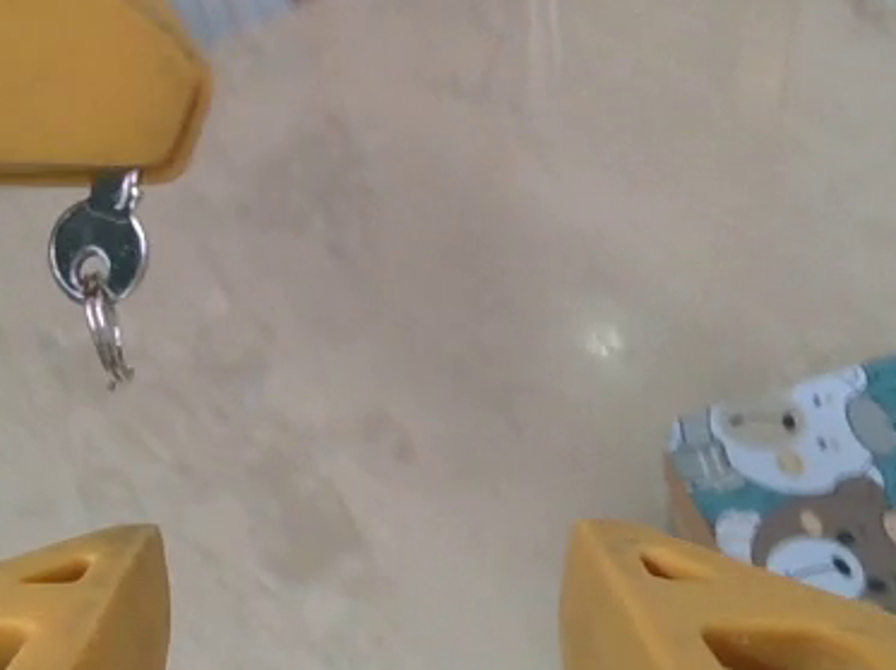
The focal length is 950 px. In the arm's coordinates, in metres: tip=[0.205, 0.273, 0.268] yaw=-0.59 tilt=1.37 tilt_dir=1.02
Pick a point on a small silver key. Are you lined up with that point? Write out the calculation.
Small silver key: pixel (94, 241)
Where the gripper would land if lowered straight down: below the picture
Offset right in the picture: about -0.035 m
Offset up in the picture: about 0.044 m
Picture right, in the arm's axes = (cos(yaw), sin(yaw)) = (cos(-0.59), sin(-0.59)) = (0.831, -0.556)
Picture up, in the arm's axes = (-sin(yaw), cos(yaw)) = (0.556, 0.831)
Move = offset right * picture right + offset up * picture up = -0.035 * (0.831, -0.556) + 0.044 * (0.556, 0.831) = (-0.005, 0.056) m
Target = tip + move = (0.205, 0.273) + (-0.005, 0.056) = (0.200, 0.329) m
Distance to move = sqrt((-0.005)^2 + 0.056^2) = 0.056 m
Lined up (within 0.02 m)? 0.056 >= 0.02, so no
